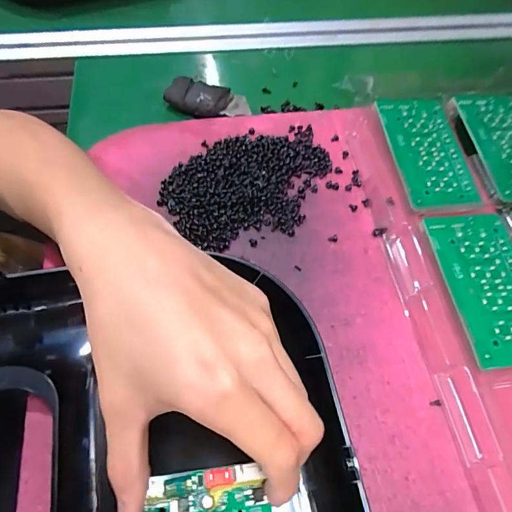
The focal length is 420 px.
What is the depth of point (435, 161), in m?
0.327
